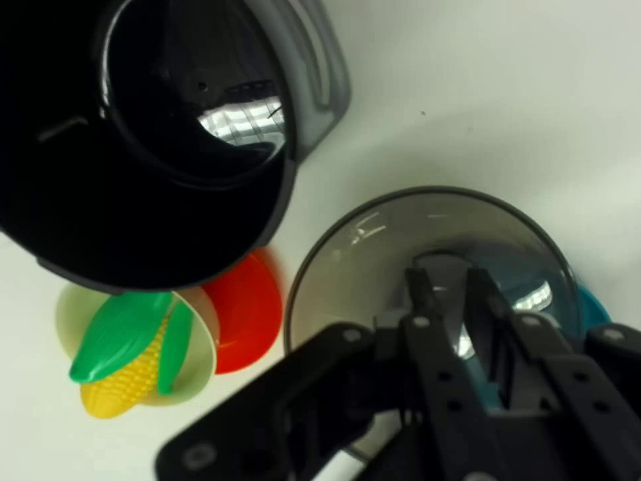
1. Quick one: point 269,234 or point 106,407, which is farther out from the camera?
point 106,407
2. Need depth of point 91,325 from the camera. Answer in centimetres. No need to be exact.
around 23 centimetres
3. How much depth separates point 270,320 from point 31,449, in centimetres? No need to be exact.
around 10 centimetres
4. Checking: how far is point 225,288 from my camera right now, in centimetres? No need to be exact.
around 26 centimetres
